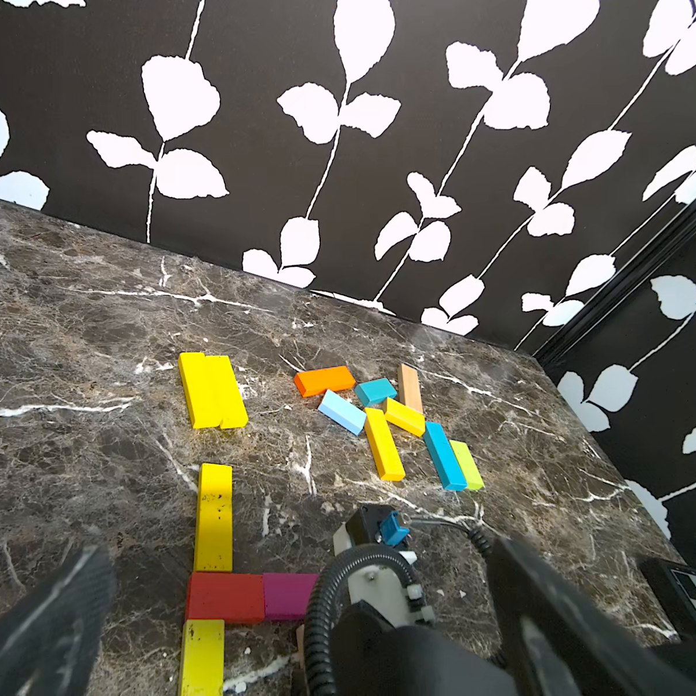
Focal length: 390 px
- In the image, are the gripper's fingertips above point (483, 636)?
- Yes
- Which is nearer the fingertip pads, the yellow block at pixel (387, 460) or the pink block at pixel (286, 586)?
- The pink block
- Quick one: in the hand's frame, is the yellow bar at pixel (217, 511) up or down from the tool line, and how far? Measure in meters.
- 0.199m down
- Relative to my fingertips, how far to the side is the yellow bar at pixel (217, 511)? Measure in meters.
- 0.069m to the left
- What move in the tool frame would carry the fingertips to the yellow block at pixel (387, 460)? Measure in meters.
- 0.114m to the right; 0.251m down; 0.299m forward
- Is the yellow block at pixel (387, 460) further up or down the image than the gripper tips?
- Up
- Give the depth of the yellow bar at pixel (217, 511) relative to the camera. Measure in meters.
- 0.349m
